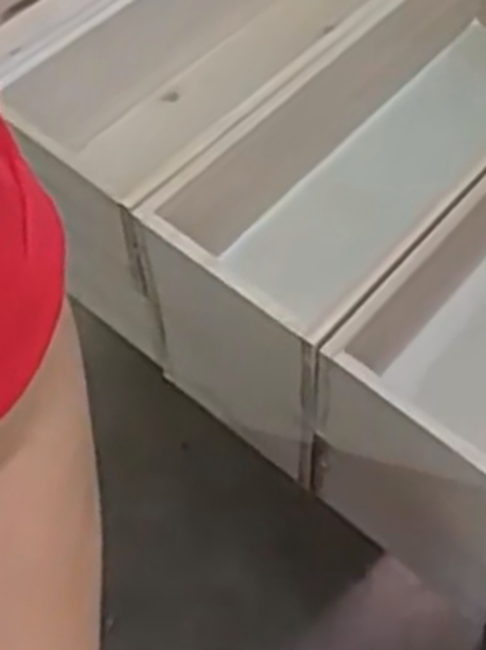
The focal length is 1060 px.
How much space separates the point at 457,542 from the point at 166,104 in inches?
13.80

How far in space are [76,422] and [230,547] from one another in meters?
0.781

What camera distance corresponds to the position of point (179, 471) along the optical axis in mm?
1125

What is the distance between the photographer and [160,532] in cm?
108.4

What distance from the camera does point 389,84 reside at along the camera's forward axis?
2.334ft

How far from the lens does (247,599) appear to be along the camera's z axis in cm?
107.8

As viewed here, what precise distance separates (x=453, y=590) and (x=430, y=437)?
15.2 cm

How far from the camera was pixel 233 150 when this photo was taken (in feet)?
1.973

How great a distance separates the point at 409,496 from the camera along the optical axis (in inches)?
22.62

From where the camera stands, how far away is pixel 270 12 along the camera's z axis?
764 millimetres

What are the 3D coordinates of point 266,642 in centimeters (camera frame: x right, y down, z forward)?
(2.6, 29.6, 105.7)

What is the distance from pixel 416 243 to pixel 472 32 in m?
0.280

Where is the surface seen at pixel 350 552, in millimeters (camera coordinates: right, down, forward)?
(112, 230, 1123)

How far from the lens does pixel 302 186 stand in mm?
715

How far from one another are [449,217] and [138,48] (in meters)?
0.243

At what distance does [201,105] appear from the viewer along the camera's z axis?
2.469 ft

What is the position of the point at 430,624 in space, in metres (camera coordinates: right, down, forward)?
(0.190, 0.297, 1.099)

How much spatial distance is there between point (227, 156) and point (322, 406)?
0.150m
